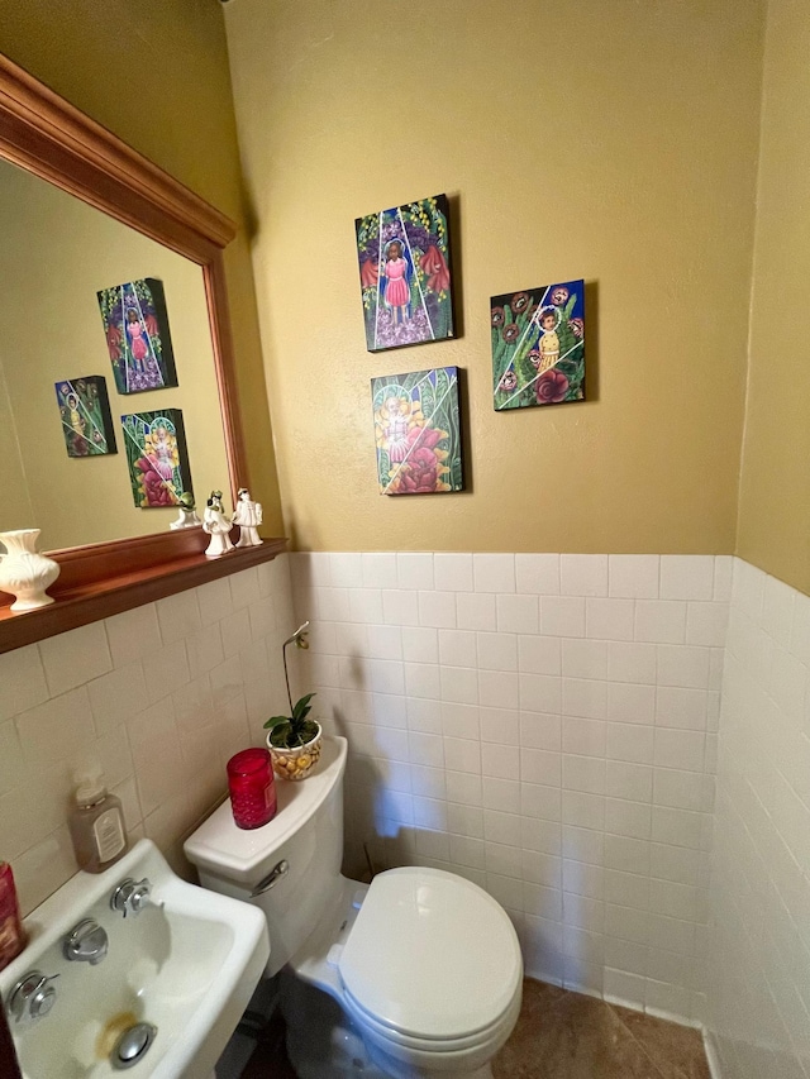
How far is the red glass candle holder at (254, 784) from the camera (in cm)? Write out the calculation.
Endpoints: (246, 749), (257, 828)
Actual span: about 17.4 cm
Span in pixels = sqrt((257 - 246)^2 + (828 - 749)^2) = 80 px
Focal length: about 440 px
Distance = focal length * actual span / span in pixels = 440 * 17.4 / 80 = 95.7 cm
